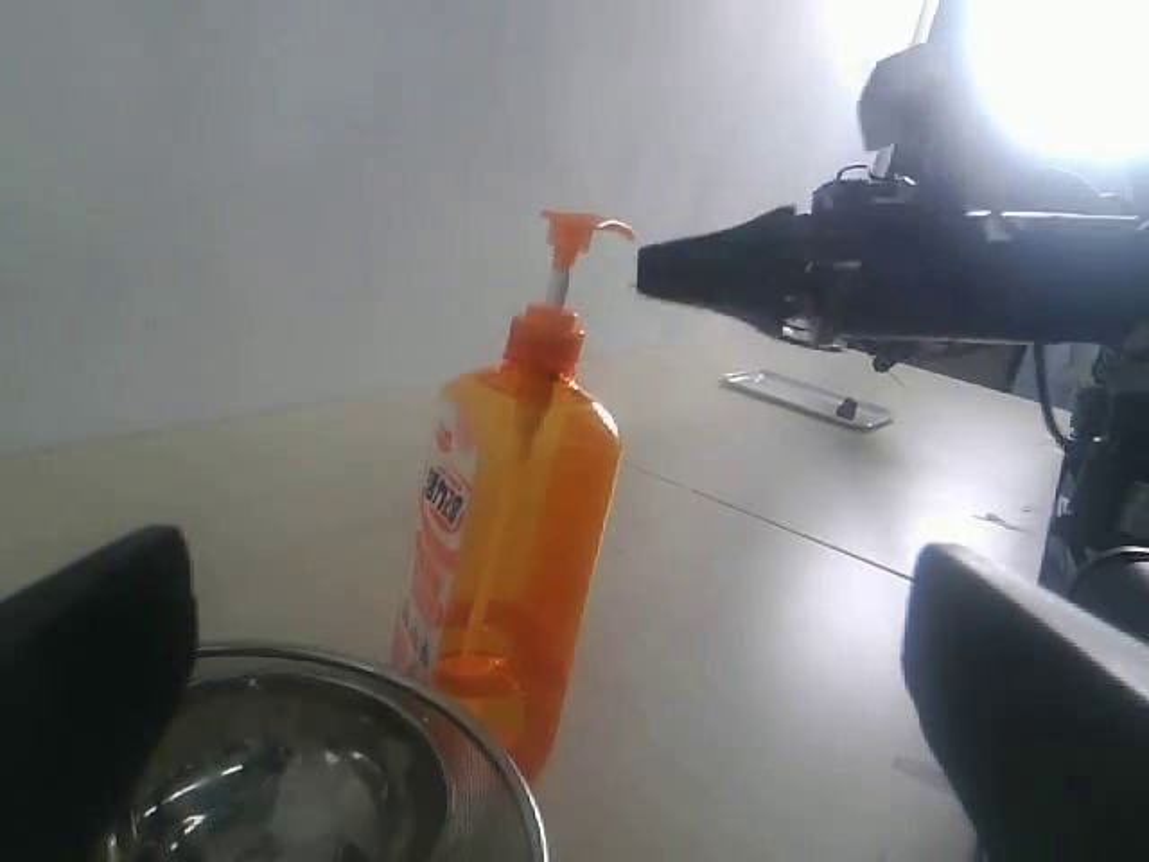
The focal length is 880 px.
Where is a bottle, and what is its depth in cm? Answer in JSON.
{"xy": [510, 521], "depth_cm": 36.5}
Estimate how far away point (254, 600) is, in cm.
56.1
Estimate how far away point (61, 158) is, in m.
0.638
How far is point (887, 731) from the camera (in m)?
0.548
